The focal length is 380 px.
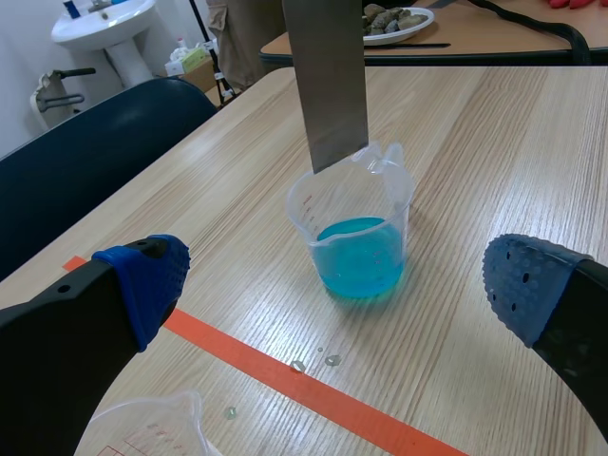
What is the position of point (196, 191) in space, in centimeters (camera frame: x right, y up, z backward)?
(-14.5, 5.8, -48.9)

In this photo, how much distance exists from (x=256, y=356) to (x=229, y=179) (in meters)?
0.27

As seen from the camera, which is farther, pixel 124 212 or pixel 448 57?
pixel 448 57

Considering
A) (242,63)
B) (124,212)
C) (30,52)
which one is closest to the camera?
(124,212)

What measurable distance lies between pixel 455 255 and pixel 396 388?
12.8cm

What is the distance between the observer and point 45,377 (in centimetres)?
6.6

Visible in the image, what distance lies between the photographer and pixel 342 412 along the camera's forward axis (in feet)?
0.81

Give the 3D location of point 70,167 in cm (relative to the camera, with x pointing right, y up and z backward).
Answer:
(-35.8, 10.4, -56.1)

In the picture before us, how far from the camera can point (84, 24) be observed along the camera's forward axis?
189.4 cm

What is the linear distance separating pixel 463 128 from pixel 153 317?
446 millimetres

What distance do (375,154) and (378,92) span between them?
304 mm

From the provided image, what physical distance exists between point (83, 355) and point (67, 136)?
0.62 meters

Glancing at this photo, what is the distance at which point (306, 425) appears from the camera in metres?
0.25

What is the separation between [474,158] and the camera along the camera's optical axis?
403 millimetres

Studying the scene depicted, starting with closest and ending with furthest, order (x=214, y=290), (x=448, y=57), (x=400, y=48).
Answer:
(x=214, y=290) → (x=448, y=57) → (x=400, y=48)

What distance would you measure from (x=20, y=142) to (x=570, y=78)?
225.5 centimetres

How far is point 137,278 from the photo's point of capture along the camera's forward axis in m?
0.09

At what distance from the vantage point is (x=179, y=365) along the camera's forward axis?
30.6cm

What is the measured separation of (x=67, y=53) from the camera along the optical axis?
79.80 inches

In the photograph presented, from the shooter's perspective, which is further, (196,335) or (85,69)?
(85,69)

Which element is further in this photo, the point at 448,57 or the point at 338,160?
the point at 448,57

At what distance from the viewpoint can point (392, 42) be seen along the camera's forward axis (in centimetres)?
66.9

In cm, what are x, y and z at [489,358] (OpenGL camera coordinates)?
(12.3, -8.3, -25.0)
